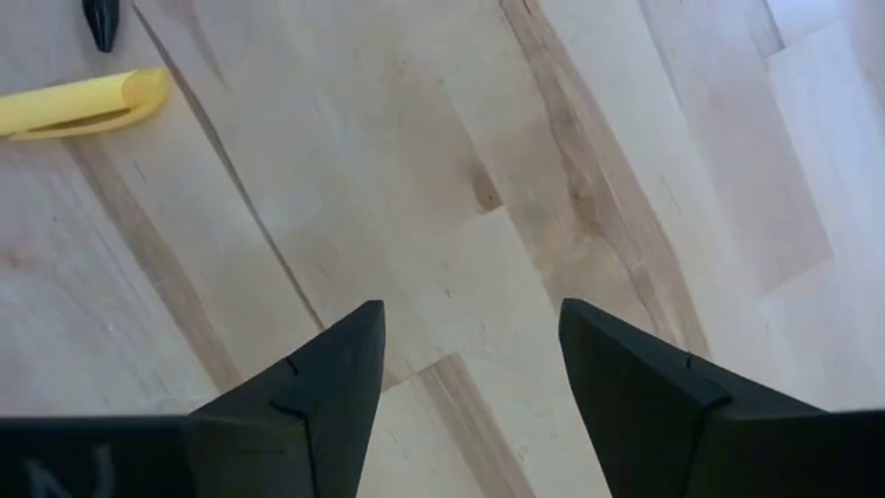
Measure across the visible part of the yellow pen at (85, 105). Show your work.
True span ≈ 1.7 cm
Endpoints: (80, 80), (91, 133)
Span in the image = √((91 - 80)² + (133 - 80)²) = 54 px
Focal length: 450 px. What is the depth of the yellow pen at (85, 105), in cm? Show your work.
Distance = focal length · true span / span in the image = 450 · 1.7 / 54 = 14.2 cm
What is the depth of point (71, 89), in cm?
14.7
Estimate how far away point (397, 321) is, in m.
0.18
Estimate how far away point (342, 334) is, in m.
0.08
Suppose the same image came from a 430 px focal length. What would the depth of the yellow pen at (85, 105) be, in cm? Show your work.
Distance = focal length · true span / span in the image = 430 · 1.7 / 54 = 13.5 cm
